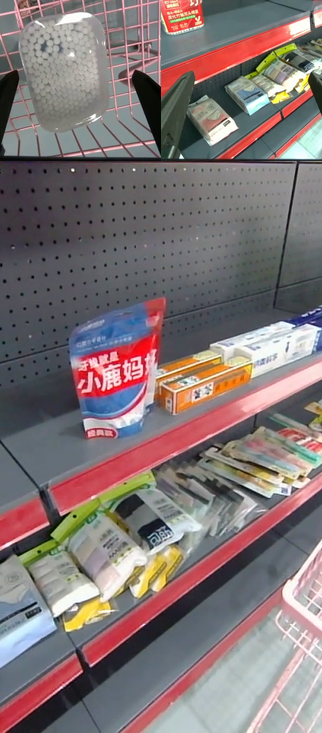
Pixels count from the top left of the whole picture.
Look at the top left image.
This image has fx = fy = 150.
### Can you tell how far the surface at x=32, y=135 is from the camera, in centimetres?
Approx. 92.8cm.

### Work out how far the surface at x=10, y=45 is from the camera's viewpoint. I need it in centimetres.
Approx. 72.8cm.

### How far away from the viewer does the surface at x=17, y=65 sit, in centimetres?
Approx. 76.1cm.

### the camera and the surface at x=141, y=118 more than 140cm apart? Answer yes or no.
No.

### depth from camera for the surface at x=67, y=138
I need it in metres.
Approx. 0.963m.

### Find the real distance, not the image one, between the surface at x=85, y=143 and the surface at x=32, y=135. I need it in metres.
Approx. 0.358m.

